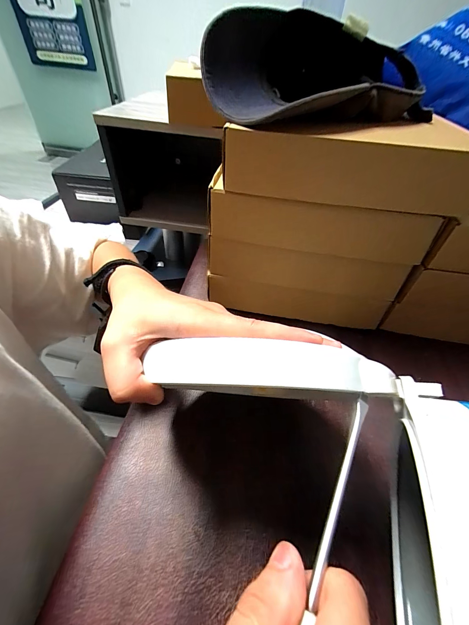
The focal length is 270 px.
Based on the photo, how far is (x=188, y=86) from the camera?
1.353ft

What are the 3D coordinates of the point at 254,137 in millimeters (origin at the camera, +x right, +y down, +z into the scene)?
(20, -178, 272)

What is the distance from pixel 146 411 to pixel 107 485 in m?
0.078

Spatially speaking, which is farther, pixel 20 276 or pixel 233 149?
pixel 233 149

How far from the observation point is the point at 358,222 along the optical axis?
11.83 inches

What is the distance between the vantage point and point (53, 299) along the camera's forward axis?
27.5 cm

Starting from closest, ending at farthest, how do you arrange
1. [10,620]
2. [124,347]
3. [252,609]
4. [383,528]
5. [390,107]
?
[252,609] < [124,347] < [10,620] < [383,528] < [390,107]

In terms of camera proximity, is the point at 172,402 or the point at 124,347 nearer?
the point at 124,347

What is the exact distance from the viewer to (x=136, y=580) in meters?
0.219

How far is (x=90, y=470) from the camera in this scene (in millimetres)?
288

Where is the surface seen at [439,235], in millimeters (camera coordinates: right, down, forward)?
(237, -89, 308)

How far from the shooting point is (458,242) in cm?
30.9

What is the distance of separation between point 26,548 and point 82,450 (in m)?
0.078

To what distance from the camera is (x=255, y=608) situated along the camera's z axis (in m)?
0.091

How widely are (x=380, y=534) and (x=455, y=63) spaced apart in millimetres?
611

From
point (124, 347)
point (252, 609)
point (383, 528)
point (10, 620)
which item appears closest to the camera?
point (252, 609)

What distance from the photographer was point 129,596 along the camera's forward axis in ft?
0.698

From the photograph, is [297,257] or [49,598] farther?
[297,257]

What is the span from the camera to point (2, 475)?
0.626 feet

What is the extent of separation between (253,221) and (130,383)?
0.799ft

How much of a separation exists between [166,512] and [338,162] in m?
0.383

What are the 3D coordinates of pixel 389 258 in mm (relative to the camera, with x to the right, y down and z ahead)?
(194, -68, 333)

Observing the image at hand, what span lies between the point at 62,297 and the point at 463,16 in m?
0.666
